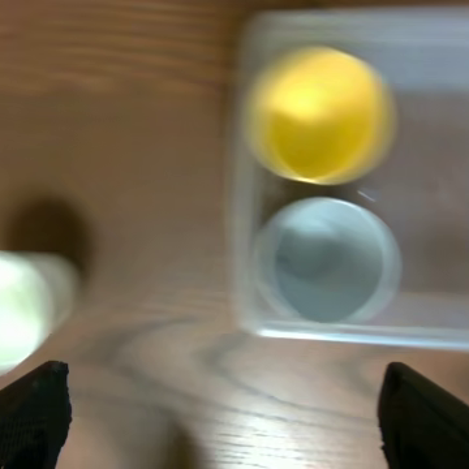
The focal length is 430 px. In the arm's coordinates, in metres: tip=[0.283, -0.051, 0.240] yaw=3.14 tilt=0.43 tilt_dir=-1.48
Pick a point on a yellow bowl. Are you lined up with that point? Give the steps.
Yellow bowl: at (321, 111)
Where the gripper would land: (230, 267)
Offset right in the image ≈ 0.062 m
Offset up in the image ≈ 0.113 m
Image right, in the arm's axes = (cos(yaw), sin(yaw)) = (cos(3.14), sin(3.14)) = (-1.000, 0.002)
Image up, in the arm's axes = (-sin(yaw), cos(yaw)) = (-0.002, -1.000)
Move = offset right * image right + offset up * image up = 0.062 * (-1.000, 0.002) + 0.113 * (-0.002, -1.000) = (-0.062, -0.113) m
New position = tip + move = (0.283, -0.051) + (-0.062, -0.113) = (0.221, -0.164) m
Length of the move = sqrt((-0.062)^2 + (-0.113)^2) = 0.129 m
Lined up (within 0.02 m)? 0.129 >= 0.02, so no
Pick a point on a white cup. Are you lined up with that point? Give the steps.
White cup: at (326, 246)
Where the gripper would land: (230, 267)
Offset right in the image ≈ 0.076 m
Offset up in the image ≈ 0.018 m
Image right, in the arm's axes = (cos(yaw), sin(yaw)) = (cos(3.14), sin(3.14)) = (-1.000, 0.002)
Image up, in the arm's axes = (-sin(yaw), cos(yaw)) = (-0.002, -1.000)
Move = offset right * image right + offset up * image up = 0.076 * (-1.000, 0.002) + 0.018 * (-0.002, -1.000) = (-0.076, -0.018) m
New position = tip + move = (0.283, -0.051) + (-0.076, -0.018) = (0.207, -0.069) m
Length of the move = sqrt((-0.076)^2 + (-0.018)^2) = 0.078 m
Lined up (within 0.02 m)? 0.078 >= 0.02, so no
